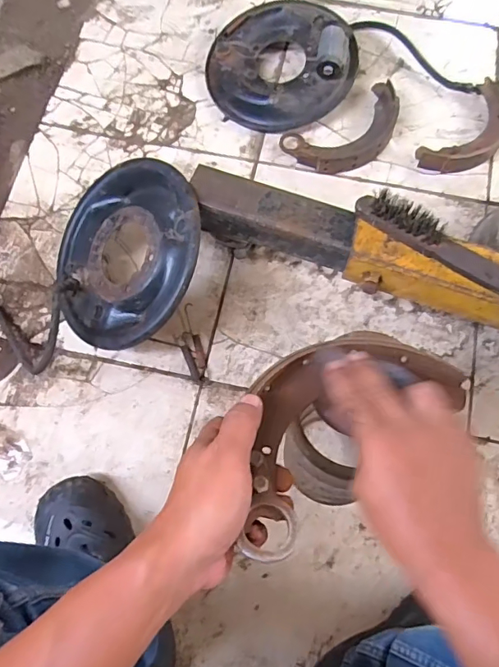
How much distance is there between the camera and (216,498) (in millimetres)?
286

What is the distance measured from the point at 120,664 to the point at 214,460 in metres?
0.12

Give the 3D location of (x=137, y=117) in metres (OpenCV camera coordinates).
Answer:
(-0.203, -0.392, 0.897)

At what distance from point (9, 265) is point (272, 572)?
24.65 inches

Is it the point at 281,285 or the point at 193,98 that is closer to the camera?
the point at 281,285

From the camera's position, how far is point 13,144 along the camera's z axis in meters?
0.88

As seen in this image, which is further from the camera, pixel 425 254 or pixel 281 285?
pixel 281 285

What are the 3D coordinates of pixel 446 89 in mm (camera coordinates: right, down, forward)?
(360, -444, 892)

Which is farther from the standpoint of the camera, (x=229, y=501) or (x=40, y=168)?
(x=40, y=168)

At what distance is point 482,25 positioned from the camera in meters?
0.94

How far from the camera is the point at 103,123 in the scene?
0.89m

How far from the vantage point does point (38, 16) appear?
0.93m

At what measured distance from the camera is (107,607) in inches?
9.98

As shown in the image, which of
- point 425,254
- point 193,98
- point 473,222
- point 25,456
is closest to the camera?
point 425,254

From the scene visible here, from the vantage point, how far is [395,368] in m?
0.37

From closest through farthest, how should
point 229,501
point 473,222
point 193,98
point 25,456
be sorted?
1. point 229,501
2. point 25,456
3. point 473,222
4. point 193,98

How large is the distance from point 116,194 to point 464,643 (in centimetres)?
69.2

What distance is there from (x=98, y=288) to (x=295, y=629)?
54.1cm

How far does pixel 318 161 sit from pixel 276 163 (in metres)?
0.07

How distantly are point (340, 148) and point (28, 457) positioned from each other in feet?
2.30

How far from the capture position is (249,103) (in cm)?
86.6

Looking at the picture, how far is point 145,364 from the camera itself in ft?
2.45

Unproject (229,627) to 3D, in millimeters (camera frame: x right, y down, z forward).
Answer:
(-26, 385, 628)
